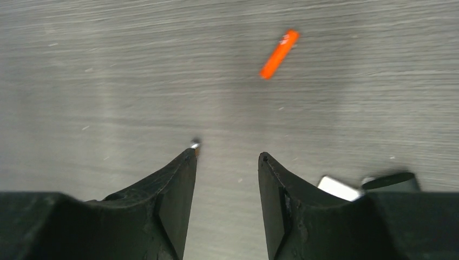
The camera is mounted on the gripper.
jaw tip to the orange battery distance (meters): 0.10
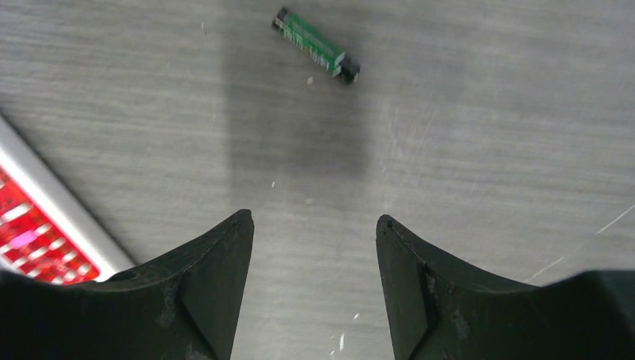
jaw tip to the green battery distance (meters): 0.08
